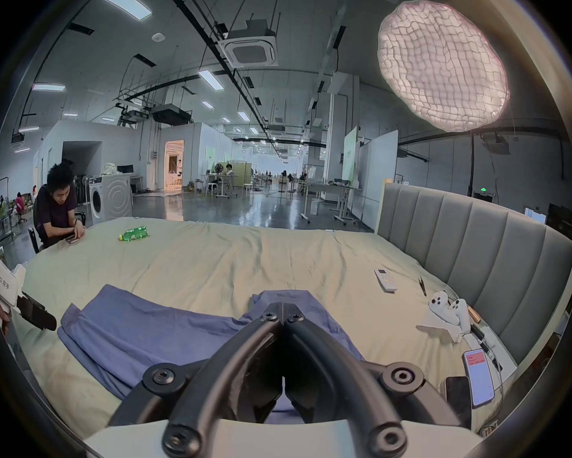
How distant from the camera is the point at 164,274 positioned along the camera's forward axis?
45.5 centimetres

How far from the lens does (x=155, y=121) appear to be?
487.7 cm

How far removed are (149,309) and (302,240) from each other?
0.709 m

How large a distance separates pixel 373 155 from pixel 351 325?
11.605 ft

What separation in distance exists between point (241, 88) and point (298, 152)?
138.30 inches

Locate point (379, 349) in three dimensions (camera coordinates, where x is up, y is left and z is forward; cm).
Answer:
(-25.4, -19.9, 27.4)

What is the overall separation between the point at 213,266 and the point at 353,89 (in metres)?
7.234

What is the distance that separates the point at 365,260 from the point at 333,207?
4.572 m

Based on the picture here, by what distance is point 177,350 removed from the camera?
23.2cm

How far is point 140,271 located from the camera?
1.423 feet

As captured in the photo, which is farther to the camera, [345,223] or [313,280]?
[345,223]

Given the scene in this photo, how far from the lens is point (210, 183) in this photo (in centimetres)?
581.9

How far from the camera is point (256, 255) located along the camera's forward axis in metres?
0.661

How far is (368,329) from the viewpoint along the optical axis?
334 millimetres

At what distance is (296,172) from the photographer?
23.226 feet

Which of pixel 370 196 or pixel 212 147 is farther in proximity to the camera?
pixel 212 147

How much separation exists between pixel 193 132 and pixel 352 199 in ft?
21.660

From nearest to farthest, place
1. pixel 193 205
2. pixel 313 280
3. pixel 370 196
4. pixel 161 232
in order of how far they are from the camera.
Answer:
pixel 313 280
pixel 161 232
pixel 370 196
pixel 193 205

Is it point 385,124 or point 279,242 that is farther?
point 385,124

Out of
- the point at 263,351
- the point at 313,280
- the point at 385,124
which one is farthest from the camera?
the point at 385,124

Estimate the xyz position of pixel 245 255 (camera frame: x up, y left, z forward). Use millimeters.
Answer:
(-103, 158, 659)

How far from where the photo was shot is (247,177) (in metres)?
6.673

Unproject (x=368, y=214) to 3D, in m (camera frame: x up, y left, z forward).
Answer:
(0.291, -1.631, 3.171)
